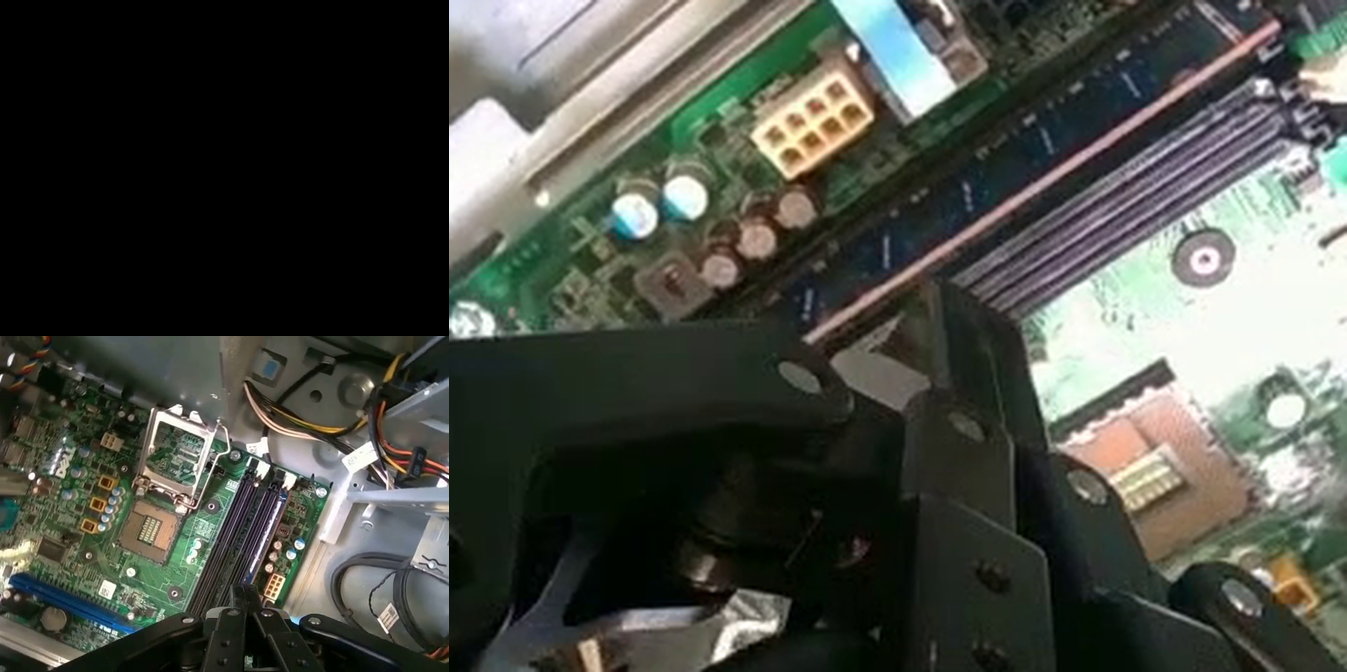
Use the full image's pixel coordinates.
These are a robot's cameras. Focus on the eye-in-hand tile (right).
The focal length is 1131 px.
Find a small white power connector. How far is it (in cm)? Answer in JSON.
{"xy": [812, 125], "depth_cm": 18.3}
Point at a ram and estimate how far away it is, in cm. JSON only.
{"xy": [1063, 120], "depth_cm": 17.5}
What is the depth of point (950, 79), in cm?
17.0
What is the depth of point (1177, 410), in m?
0.228
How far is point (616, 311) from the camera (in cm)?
21.3
